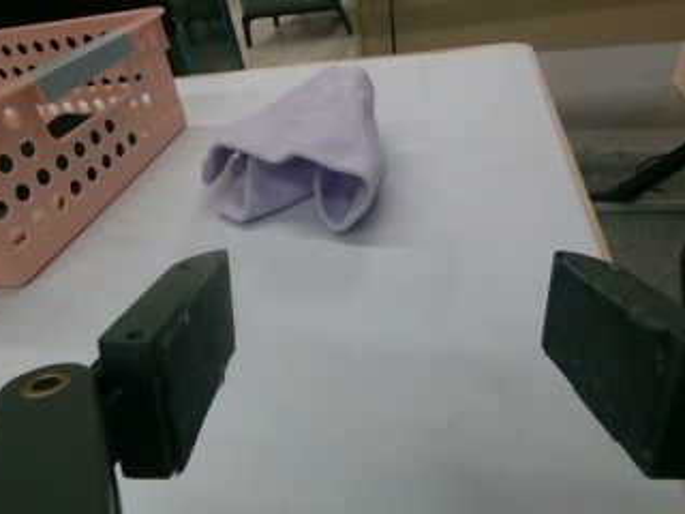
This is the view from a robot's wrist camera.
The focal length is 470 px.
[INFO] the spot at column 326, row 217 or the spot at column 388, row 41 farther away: The spot at column 388, row 41.
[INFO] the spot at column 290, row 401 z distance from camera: 0.151 meters.
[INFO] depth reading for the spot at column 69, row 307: 0.213 meters.
